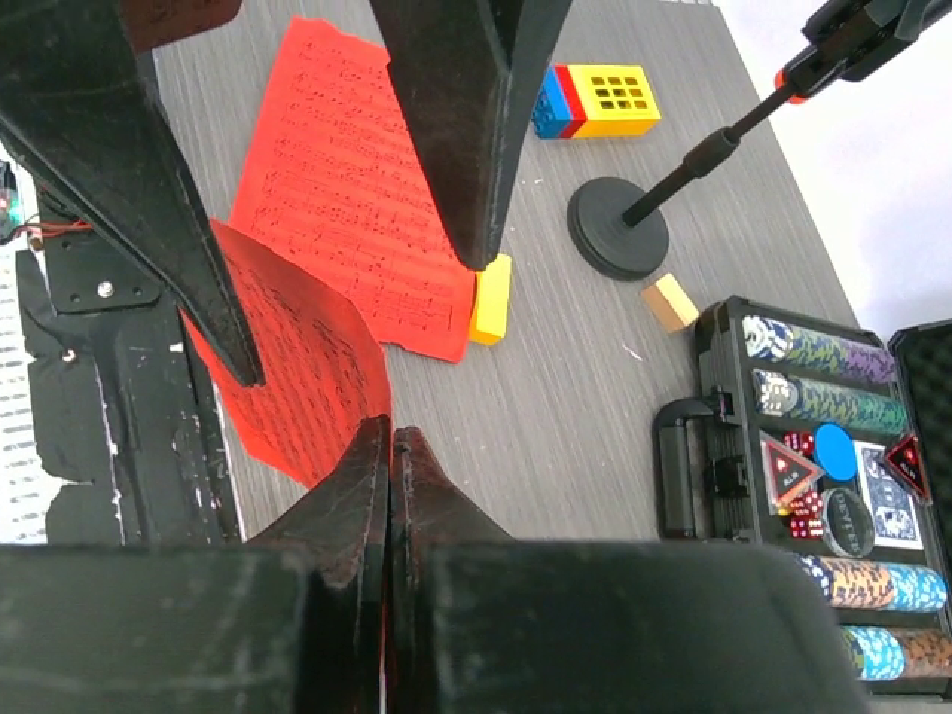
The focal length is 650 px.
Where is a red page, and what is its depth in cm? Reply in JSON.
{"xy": [332, 204], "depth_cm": 53.7}
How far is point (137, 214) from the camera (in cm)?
10.3
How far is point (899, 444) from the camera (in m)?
0.588
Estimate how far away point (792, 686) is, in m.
0.030
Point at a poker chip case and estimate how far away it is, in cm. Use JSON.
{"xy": [713, 502], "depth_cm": 55.5}
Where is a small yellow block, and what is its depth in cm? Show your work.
Position in the image: (665, 296)
Opposite edges: (655, 283), (685, 326)
Size in pixels = √((685 - 655)² + (326 - 283)²) = 52 px
Physical size ≈ 4.8 cm
Distance = focal length · physical size / size in pixels = 650 · 4.8 / 52 = 60.0 cm
